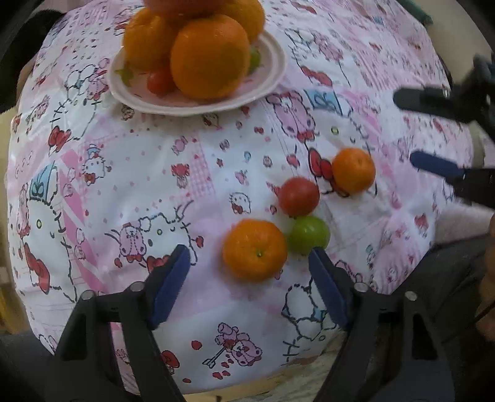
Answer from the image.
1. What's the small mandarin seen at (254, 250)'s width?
approximately 4.4 centimeters
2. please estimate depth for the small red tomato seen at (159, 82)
approximately 14.0 centimeters
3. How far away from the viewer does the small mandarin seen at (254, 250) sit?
approximately 11.5 centimeters
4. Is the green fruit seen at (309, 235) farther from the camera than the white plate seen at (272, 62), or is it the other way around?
the white plate
